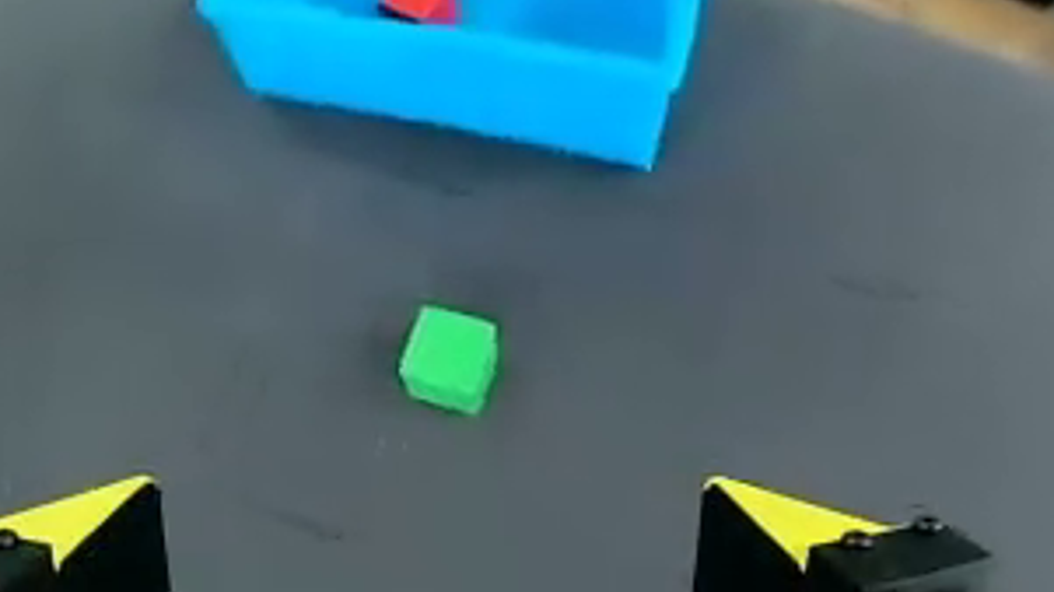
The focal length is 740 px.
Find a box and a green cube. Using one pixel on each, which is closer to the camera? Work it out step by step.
Box: at (435, 85), depth ≈ 32.8 cm
Green cube: at (446, 359), depth ≈ 27.0 cm
Comparison: 27.0 < 32.8
Closer to the camera: green cube
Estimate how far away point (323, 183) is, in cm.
34.9
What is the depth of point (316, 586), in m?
0.259
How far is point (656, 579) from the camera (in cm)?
24.7
